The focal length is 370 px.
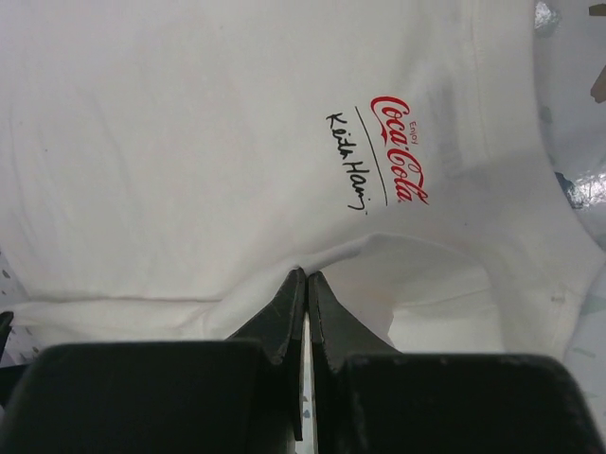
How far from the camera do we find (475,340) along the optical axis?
9.38 inches

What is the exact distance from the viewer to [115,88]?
294 millimetres

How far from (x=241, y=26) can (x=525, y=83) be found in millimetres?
162

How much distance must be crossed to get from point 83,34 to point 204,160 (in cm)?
14.1

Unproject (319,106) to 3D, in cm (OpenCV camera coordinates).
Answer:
(0.5, -7.6, 22.3)

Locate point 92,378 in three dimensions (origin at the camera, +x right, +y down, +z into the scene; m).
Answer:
(-0.019, 0.013, 0.032)

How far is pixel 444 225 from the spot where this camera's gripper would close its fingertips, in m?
0.11

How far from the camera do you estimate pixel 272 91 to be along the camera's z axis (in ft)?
0.77

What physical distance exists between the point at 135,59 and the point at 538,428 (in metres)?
0.32

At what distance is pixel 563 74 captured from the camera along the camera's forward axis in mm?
164

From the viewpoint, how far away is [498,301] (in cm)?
22.4

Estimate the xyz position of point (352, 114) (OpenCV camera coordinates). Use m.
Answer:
(0.024, -0.068, 0.215)

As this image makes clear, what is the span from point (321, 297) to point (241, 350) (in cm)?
7.6

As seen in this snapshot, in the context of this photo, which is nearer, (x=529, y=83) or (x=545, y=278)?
(x=529, y=83)

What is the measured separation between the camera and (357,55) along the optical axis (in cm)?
20.1

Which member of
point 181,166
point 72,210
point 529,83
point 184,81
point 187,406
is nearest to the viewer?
point 187,406

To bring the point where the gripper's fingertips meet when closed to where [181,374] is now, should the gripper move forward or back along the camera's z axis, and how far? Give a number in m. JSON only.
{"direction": "back", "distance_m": 0.117}

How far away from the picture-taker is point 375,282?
0.26m

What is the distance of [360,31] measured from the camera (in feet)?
0.64

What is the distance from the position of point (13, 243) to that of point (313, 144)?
1.577 ft

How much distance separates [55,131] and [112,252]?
128 millimetres

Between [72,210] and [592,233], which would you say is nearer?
[592,233]

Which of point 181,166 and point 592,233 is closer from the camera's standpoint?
point 592,233

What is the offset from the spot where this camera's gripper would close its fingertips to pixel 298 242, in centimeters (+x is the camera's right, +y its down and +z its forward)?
(-0.7, -1.1, 12.1)

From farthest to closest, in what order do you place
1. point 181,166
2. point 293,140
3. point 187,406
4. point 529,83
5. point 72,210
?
point 72,210
point 181,166
point 293,140
point 529,83
point 187,406

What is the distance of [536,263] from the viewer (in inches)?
7.92

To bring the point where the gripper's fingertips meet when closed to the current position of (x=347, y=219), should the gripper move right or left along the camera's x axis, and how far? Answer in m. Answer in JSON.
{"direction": "right", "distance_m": 0.025}
